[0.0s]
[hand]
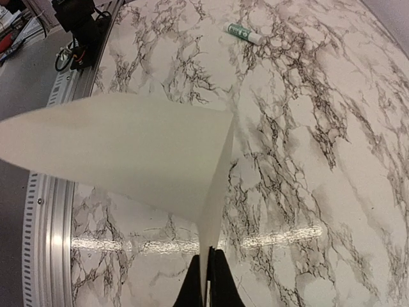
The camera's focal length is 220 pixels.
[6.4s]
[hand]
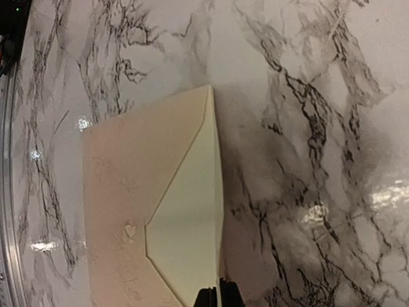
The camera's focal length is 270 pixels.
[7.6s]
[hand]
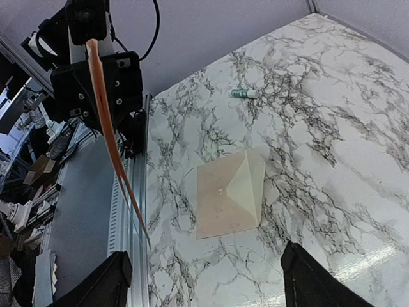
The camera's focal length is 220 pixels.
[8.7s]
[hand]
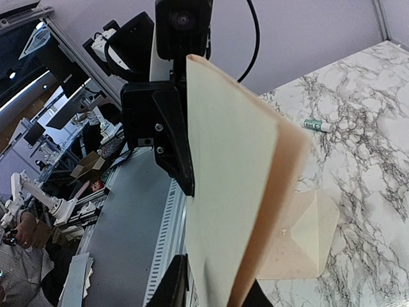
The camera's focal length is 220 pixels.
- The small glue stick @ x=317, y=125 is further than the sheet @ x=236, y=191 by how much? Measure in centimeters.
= 38.6
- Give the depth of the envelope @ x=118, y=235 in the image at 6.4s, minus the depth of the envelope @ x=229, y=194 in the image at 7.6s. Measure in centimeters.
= -23.2
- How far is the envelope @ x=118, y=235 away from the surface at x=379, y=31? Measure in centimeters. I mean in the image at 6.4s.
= 18.6
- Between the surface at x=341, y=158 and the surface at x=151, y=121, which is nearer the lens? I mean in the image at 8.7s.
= surface at x=151, y=121
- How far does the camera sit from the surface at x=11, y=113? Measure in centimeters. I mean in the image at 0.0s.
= 42.6
